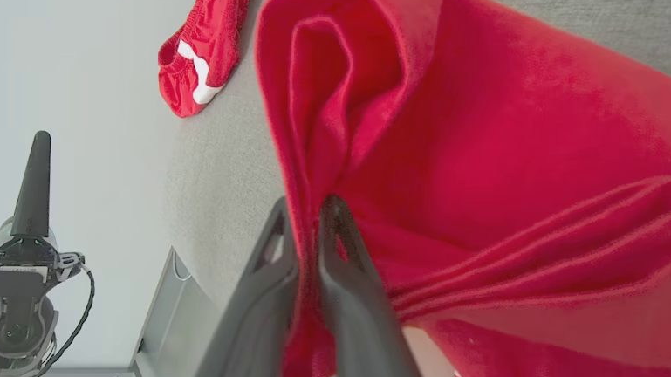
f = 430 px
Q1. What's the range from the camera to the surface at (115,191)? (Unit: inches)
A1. Looks like 35.7 in.

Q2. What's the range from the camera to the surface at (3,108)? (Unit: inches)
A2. Looks like 29.6 in.

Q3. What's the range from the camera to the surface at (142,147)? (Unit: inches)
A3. Looks like 35.9 in.

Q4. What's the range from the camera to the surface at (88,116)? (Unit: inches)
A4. Looks like 32.7 in.

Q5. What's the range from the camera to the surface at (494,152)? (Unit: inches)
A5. Looks like 5.7 in.

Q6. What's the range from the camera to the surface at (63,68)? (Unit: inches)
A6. Looks like 30.8 in.

